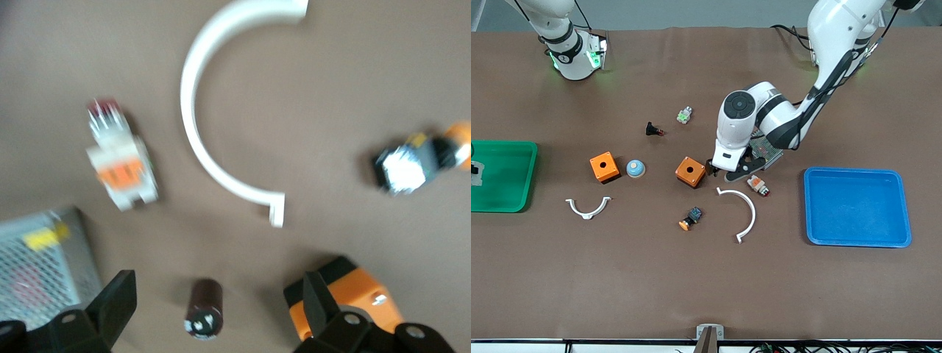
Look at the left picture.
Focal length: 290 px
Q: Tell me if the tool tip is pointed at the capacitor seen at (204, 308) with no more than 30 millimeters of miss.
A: no
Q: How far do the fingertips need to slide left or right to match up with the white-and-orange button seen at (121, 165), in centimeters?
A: left 7.9 centimeters
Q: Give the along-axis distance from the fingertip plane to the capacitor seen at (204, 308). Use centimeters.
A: 5.0 centimeters
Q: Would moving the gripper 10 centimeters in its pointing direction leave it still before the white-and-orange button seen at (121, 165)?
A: no
